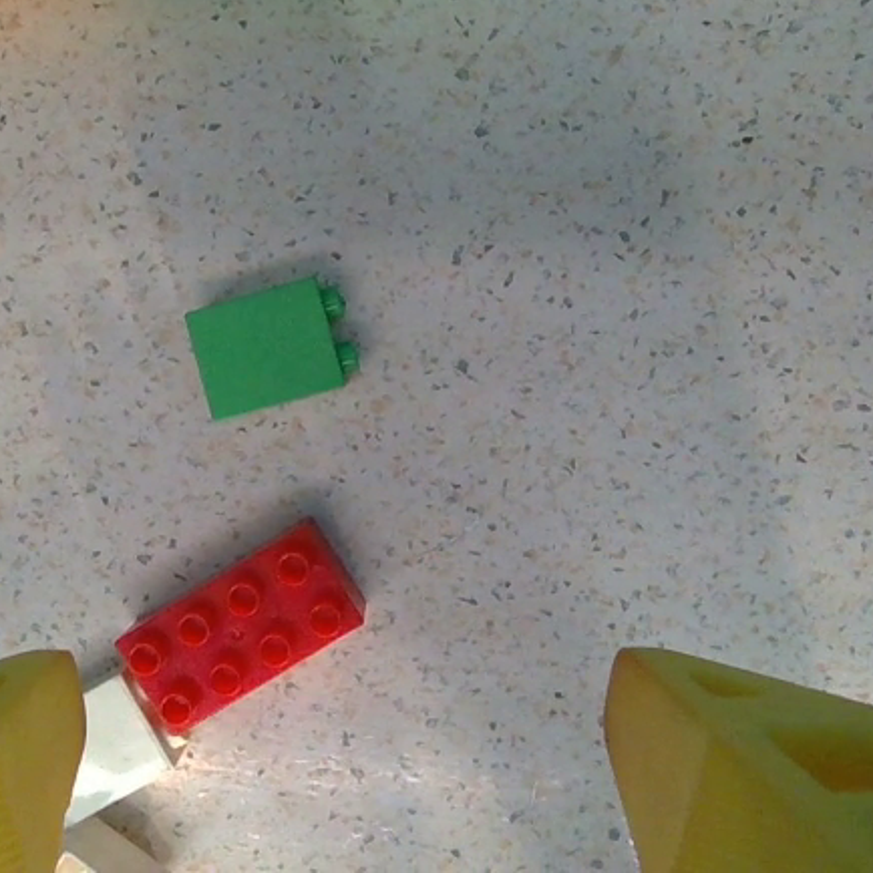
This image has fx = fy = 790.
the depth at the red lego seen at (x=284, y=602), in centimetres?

21.5 centimetres

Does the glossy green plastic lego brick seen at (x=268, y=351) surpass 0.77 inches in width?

yes

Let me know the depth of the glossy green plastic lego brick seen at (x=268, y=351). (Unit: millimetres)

217 millimetres

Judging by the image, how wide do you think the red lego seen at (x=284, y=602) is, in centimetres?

3.1 centimetres

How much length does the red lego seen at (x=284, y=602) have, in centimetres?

6.5 centimetres

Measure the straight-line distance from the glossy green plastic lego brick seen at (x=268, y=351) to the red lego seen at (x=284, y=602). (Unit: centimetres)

6.9 centimetres

